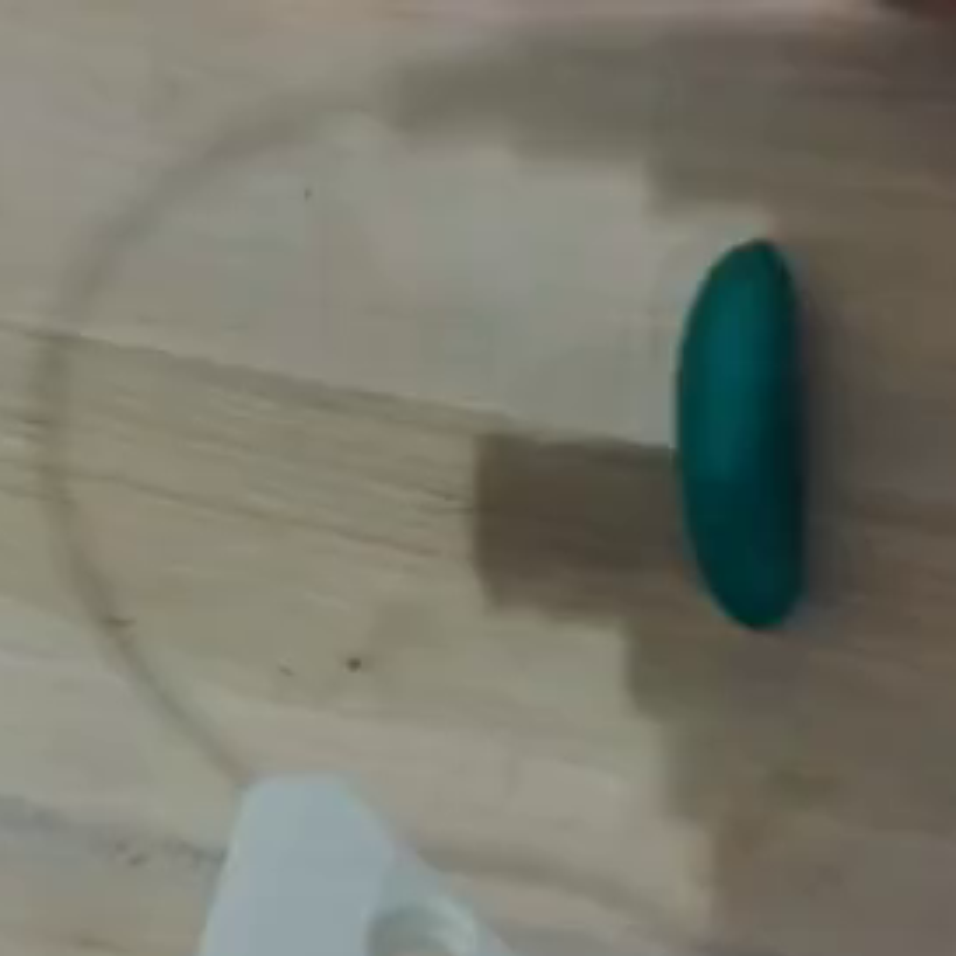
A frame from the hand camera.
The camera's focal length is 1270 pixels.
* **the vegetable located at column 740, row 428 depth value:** 0.301 m.
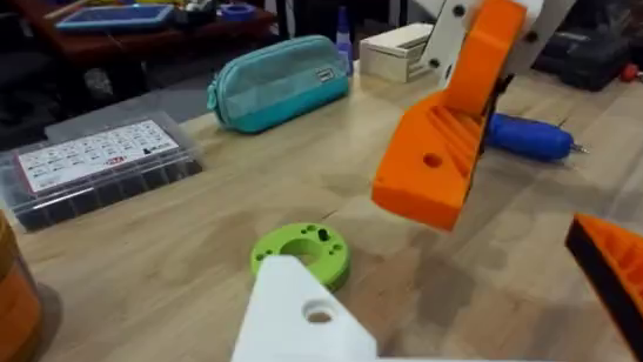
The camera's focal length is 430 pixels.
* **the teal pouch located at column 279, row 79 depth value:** 0.627 m.
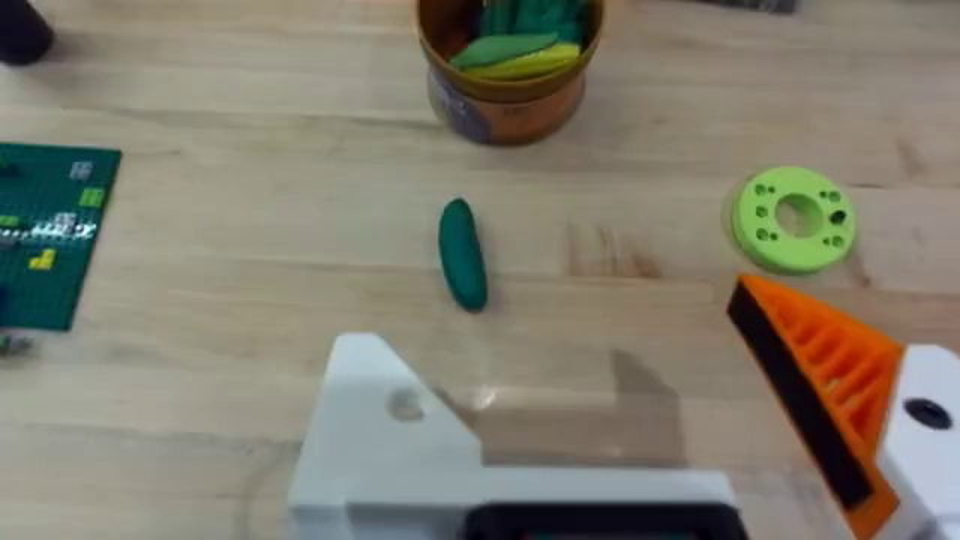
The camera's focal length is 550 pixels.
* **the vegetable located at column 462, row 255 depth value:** 0.411 m.
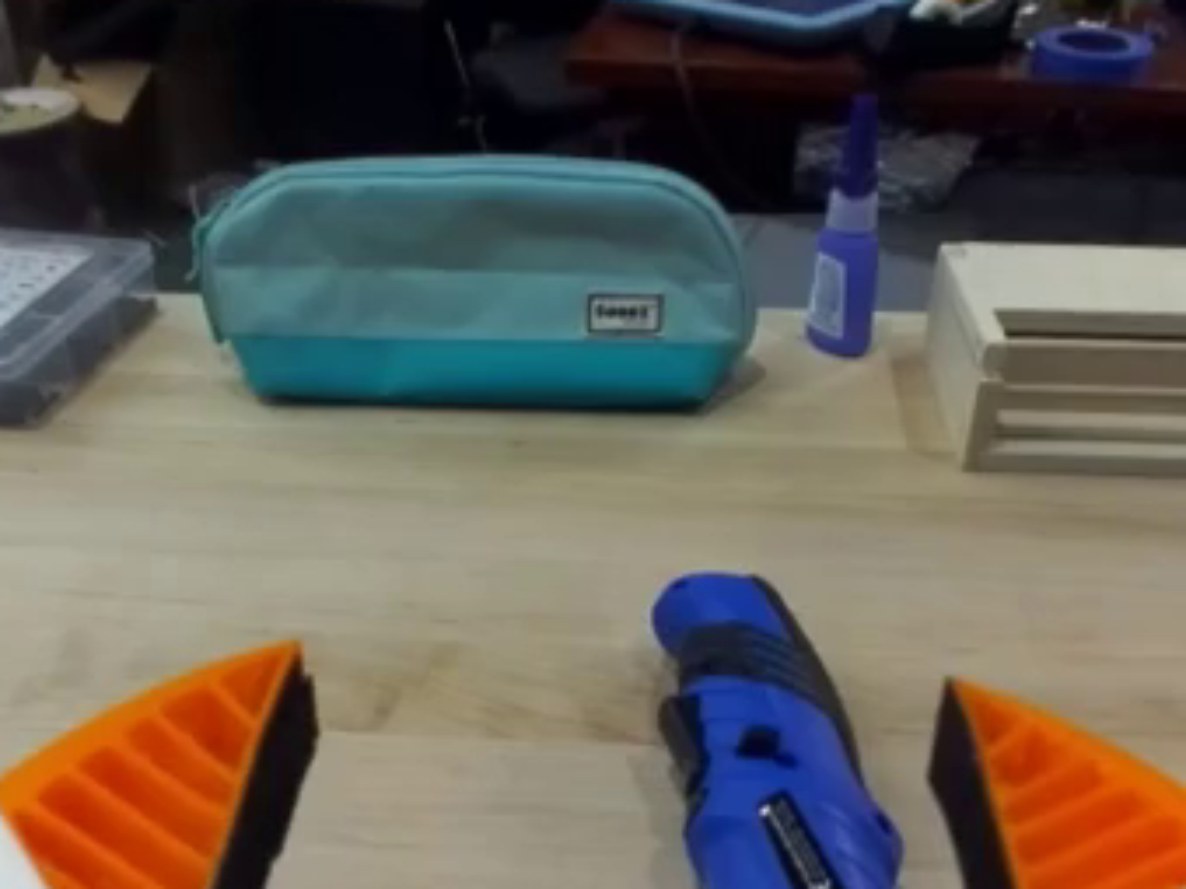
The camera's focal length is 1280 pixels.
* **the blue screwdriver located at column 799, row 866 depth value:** 0.311 m.
